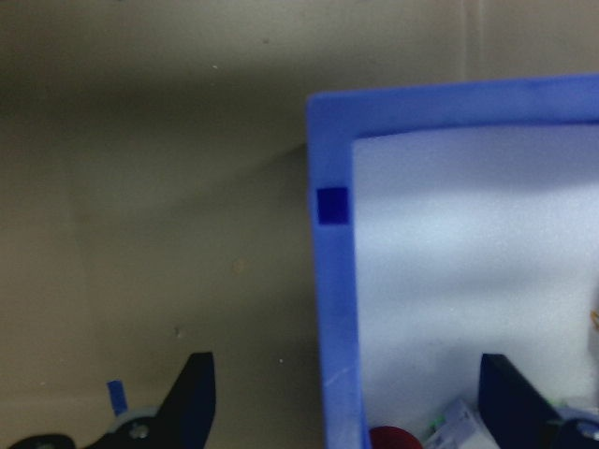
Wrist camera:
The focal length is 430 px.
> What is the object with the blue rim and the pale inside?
It looks like a shallow bin or tray, only partly in view.
> Check whether the distance from the camera to the spot seen at (449, 262) exceeds 400 millimeters. Answer yes or no.
no
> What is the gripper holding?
Nothing, its fingers are apart and empty.
> Depth estimate for point (235, 377), please. Give it in millimetres. Leave out the unit.
262
> Where along the depth axis is point (213, 260), counting from the camera in millimetres? Leave out the unit.
246
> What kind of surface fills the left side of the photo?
A dull grey-brown flat surface.
